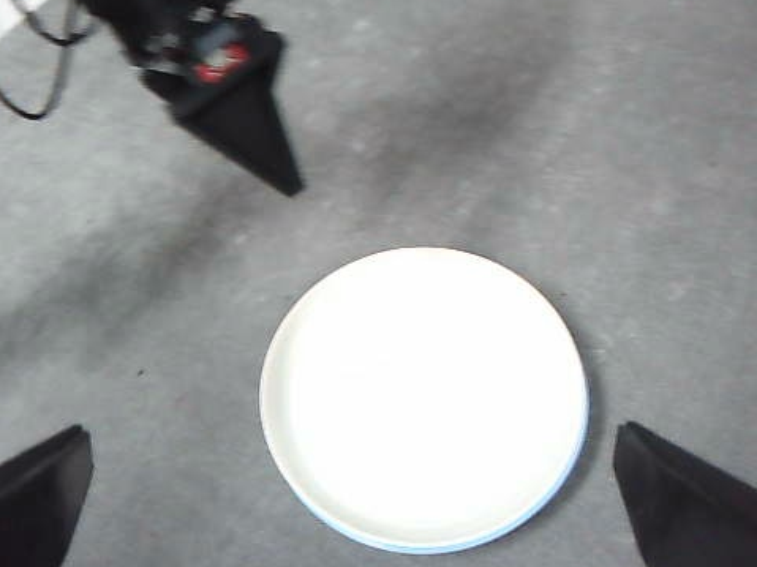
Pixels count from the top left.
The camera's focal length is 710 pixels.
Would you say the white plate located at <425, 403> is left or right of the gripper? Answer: Right.
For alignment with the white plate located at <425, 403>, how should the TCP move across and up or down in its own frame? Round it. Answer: 2 in right, 7 in down.
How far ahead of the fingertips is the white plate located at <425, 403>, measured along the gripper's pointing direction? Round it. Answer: ~12 in.
